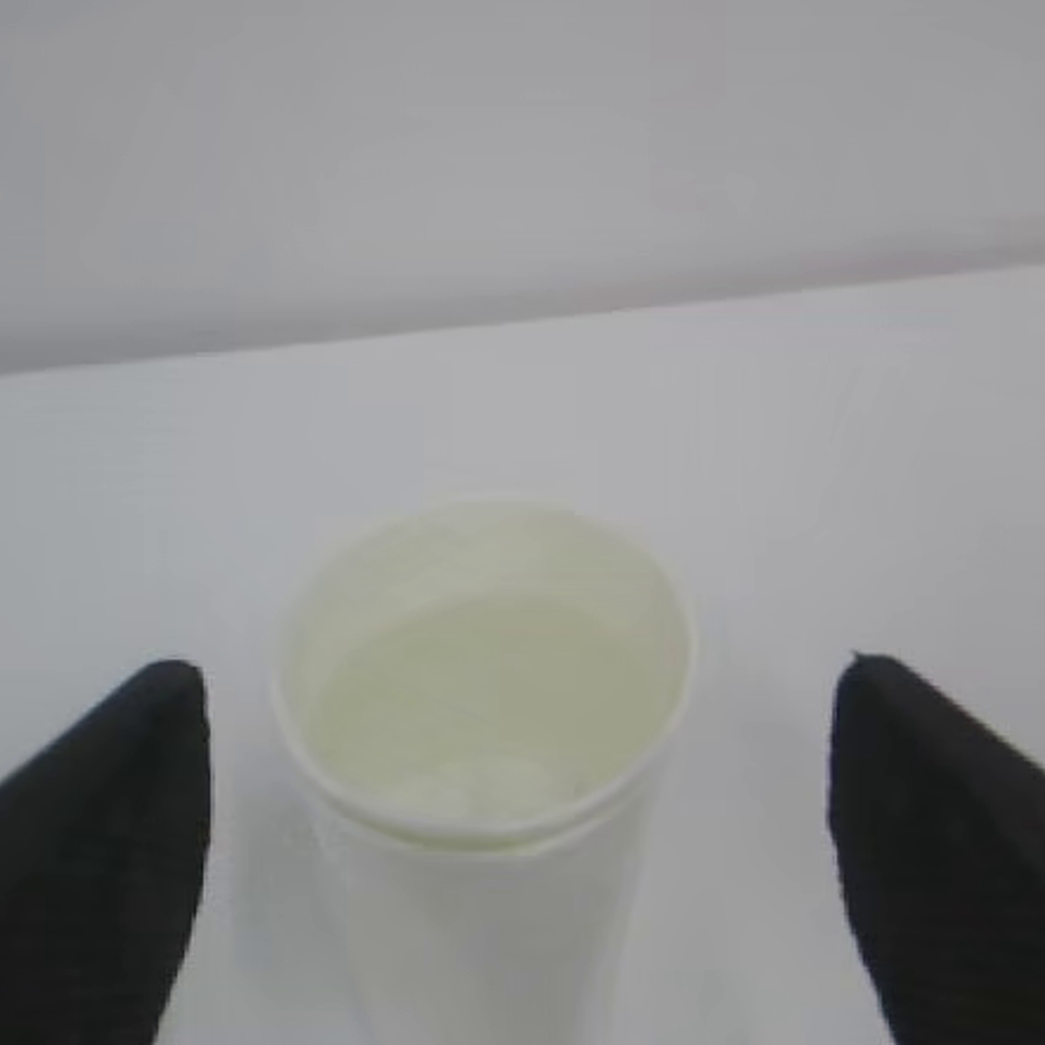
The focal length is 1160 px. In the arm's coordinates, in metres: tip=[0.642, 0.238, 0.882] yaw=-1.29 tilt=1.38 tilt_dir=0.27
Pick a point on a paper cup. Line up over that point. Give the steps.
Paper cup: pixel (483, 729)
Spot straight below the gripper: below the picture
Gap right in the picture ≈ -0.003 m
Gap up in the picture ≈ 0.084 m
Picture right, in the arm's axes = (cos(yaw), sin(yaw)) = (cos(-1.29), sin(-1.29)) = (0.277, -0.961)
Picture up, in the arm's axes = (-sin(yaw), cos(yaw)) = (0.961, 0.277)
Move = gap right * picture right + gap up * picture up = -0.003 * (0.277, -0.961) + 0.084 * (0.961, 0.277) = (0.080, 0.026) m
Goal = tip + move = (0.642, 0.238) + (0.080, 0.026) = (0.722, 0.264) m
Length of the move = sqrt(0.080^2 + 0.026^2) = 0.084 m
Lined up to begin with (within 0.02 m)? 0.084 >= 0.02, so no
